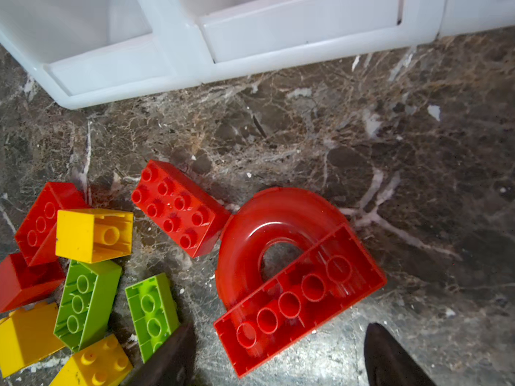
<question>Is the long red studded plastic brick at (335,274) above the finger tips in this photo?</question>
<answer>Yes.</answer>
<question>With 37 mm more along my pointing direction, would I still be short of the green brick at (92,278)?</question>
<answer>Yes.</answer>
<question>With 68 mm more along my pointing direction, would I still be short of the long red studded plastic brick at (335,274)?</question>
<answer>No.</answer>
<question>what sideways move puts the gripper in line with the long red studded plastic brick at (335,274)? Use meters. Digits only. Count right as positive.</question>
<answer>0.028</answer>
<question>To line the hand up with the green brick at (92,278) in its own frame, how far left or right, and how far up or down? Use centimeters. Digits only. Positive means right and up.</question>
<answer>[-14.1, -4.8]</answer>
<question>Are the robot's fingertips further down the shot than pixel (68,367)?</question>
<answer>No.</answer>
